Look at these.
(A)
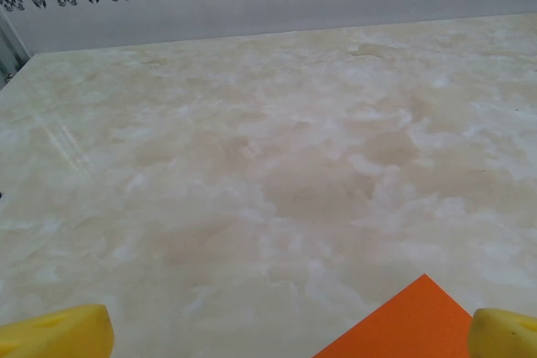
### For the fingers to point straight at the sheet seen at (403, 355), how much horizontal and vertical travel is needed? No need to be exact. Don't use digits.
right: five centimetres, down: six centimetres

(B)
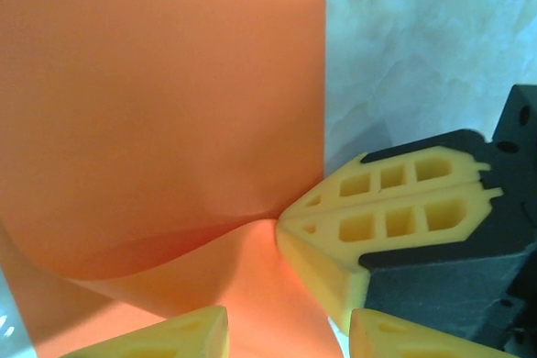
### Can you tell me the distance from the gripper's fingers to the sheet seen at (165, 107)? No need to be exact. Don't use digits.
seven centimetres

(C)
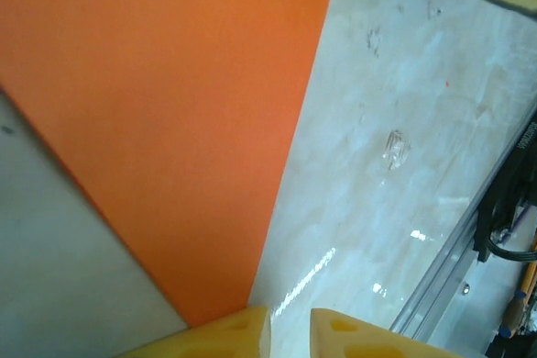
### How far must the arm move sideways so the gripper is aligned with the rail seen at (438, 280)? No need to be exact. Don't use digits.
right: ten centimetres

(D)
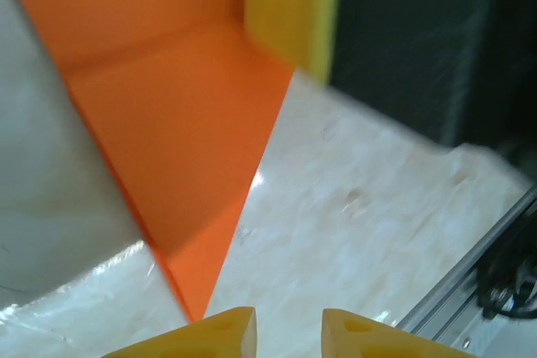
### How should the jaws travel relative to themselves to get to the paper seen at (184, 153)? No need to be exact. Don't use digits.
left: three centimetres, up: three centimetres, forward: four centimetres

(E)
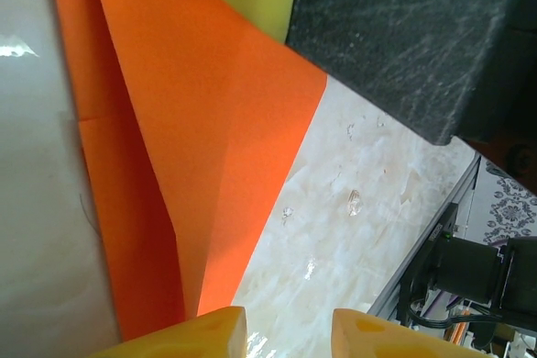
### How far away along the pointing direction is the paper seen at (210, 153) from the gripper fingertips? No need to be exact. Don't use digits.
two centimetres

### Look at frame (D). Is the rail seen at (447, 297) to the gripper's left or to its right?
right

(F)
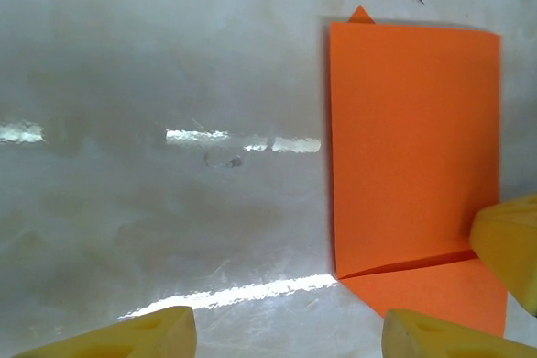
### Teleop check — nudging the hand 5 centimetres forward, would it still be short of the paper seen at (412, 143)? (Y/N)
Y

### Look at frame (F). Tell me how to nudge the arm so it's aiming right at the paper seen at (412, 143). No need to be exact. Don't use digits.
right: five centimetres, up: two centimetres

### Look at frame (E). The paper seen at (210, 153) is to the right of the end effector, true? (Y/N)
N

